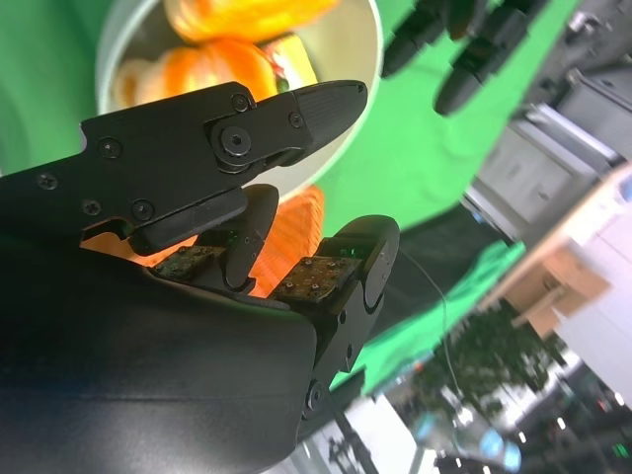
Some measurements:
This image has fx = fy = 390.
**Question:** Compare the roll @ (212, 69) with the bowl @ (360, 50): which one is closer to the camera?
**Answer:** roll

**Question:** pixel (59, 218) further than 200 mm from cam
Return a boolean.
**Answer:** False

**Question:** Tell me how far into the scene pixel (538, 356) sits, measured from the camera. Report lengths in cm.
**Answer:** 443.2

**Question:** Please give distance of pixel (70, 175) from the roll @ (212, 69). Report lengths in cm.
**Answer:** 18.0

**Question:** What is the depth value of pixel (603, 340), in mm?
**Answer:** 2323

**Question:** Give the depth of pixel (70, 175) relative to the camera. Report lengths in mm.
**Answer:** 64

